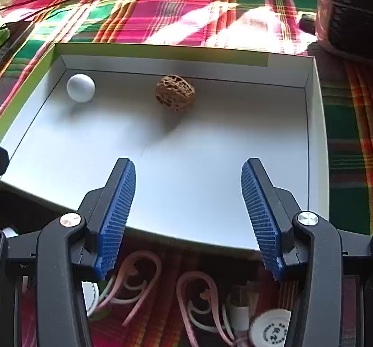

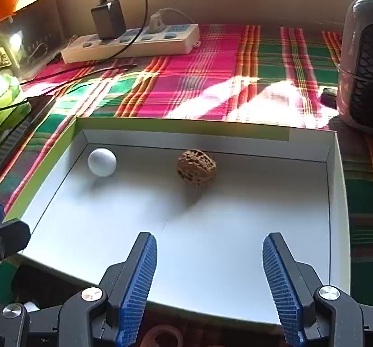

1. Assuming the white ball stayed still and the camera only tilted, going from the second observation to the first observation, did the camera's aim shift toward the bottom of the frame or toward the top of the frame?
toward the bottom of the frame
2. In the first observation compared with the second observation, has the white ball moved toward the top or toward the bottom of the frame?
toward the top
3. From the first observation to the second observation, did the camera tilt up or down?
up
